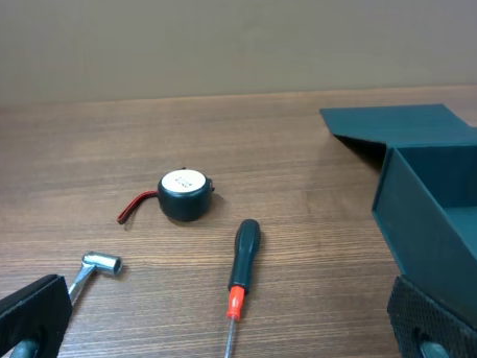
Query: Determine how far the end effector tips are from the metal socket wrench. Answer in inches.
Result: Roughly 9.4 inches
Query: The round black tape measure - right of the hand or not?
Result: No
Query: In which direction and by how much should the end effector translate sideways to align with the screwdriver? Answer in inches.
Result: Right by 0.4 inches
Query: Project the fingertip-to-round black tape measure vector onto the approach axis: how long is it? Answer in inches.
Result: Roughly 8.4 inches
